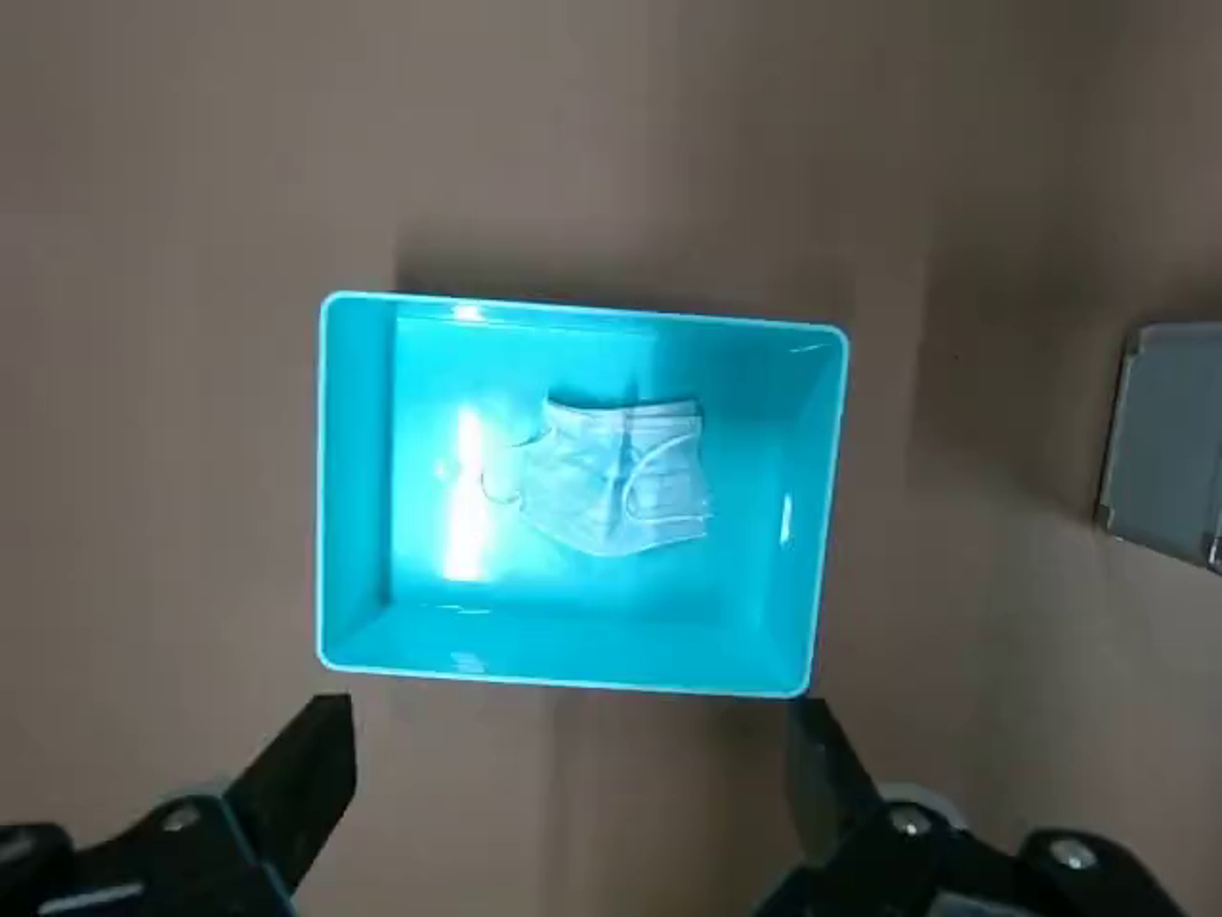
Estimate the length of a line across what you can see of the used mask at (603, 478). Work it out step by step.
Actual size ~ 13.9 cm
Edge pixels: (518, 478), (703, 478)
Size in the image = 703 - 518 = 185 px
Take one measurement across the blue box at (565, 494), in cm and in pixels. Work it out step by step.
Actual size ~ 32.4 cm
Edge pixels: (318, 479), (829, 512)
Size in the image = sqrt((829 - 318)**2 + (512 - 479)**2) = 512 px
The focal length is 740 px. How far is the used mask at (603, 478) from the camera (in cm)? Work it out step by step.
Depth = focal length * actual size / size in the image = 740 * 13.9 / 185 = 55.6 cm
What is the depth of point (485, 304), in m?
0.44
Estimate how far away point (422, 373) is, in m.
0.55
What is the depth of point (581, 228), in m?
0.53
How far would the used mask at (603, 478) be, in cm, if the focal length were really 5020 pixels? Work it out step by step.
Depth = focal length * actual size / size in the image = 5020 * 13.9 / 185 = 377.2 cm
